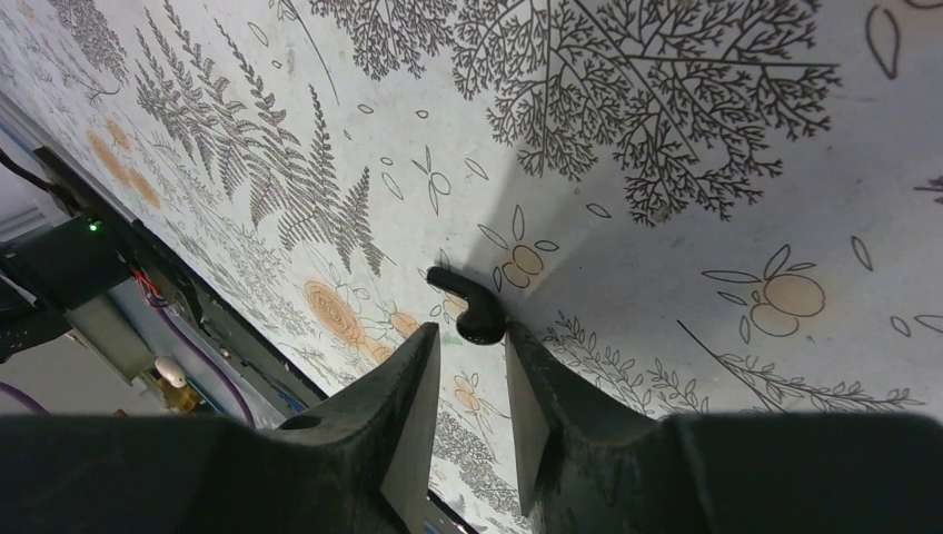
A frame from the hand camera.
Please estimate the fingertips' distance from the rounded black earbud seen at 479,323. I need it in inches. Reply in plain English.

The distance from the fingertips to the rounded black earbud seen at 479,323 is 0.2 inches.

